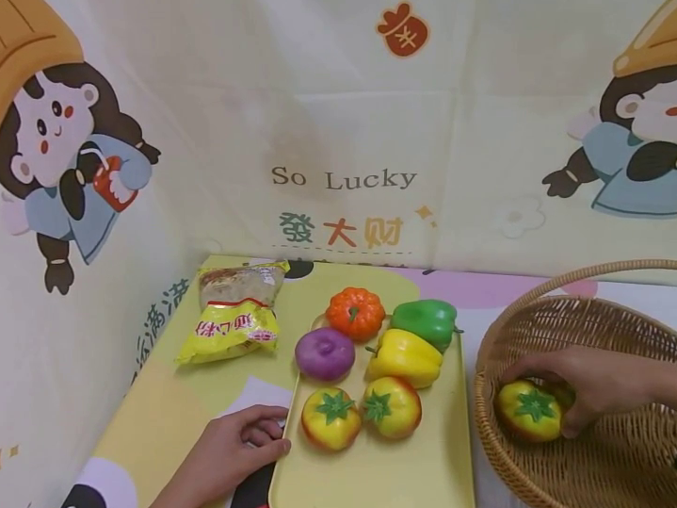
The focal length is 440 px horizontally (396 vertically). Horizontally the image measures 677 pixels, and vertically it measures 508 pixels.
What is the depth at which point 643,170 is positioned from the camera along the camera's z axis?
0.546 metres

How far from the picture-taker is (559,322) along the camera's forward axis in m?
0.552

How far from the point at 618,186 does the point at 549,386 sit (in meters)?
0.314

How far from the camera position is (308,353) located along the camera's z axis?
0.561 meters

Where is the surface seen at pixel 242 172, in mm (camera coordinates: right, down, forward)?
(-142, -134, 656)

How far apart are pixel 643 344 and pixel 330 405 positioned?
0.387 metres

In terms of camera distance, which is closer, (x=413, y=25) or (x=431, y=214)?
(x=413, y=25)

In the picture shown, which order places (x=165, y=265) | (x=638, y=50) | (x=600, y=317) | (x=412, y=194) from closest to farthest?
(x=638, y=50) < (x=600, y=317) < (x=412, y=194) < (x=165, y=265)

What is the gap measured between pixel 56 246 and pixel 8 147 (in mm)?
125

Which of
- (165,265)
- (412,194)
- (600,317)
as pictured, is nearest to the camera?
(600,317)

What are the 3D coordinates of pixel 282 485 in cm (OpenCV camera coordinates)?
(-6.1, 28.5, 48.8)

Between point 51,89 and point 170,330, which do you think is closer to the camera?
point 51,89

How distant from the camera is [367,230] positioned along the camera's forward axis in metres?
0.691

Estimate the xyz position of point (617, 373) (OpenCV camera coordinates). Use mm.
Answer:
(263, 125, 396)

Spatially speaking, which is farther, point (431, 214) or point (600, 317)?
point (431, 214)

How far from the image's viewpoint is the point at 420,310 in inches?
22.93

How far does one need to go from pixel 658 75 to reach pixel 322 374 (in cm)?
55.4

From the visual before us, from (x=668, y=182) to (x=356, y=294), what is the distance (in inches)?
17.57

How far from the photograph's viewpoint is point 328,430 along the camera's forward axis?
0.480 m

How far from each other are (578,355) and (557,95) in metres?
0.339

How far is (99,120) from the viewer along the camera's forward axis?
0.575m

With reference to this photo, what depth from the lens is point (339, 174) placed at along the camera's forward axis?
0.622m

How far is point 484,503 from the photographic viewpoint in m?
0.466
